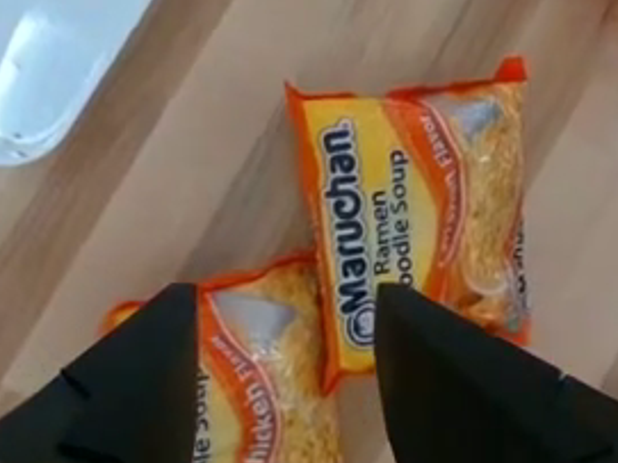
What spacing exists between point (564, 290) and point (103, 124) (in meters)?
0.245

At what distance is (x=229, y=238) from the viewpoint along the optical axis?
0.343 meters

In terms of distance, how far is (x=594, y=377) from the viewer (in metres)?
0.404

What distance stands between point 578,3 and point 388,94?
13.1cm

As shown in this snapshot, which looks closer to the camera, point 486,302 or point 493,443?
point 493,443

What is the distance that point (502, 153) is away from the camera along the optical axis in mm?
343

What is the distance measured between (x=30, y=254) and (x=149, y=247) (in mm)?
53

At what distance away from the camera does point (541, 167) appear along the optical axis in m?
0.387

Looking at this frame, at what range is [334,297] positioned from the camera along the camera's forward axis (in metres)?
0.325

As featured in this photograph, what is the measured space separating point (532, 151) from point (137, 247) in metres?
0.202

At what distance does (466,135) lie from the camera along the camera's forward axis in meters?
0.330

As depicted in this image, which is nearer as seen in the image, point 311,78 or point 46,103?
point 46,103

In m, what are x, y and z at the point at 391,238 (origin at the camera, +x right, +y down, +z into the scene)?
(0.034, 0.002, 0.328)

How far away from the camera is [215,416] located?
0.302 meters

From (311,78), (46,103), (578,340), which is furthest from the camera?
(578,340)

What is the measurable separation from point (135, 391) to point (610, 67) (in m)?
0.379

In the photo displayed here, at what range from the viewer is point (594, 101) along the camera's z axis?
394 millimetres

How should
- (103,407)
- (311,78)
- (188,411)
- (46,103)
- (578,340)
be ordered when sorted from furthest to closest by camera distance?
1. (578,340)
2. (311,78)
3. (46,103)
4. (188,411)
5. (103,407)

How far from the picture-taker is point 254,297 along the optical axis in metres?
0.322

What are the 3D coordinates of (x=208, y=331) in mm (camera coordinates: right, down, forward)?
(-43, 41, 308)

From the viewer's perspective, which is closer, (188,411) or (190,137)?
(188,411)

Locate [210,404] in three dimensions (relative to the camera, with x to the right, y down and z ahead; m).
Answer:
(-0.041, 0.070, 0.301)

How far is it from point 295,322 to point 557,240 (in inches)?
5.97
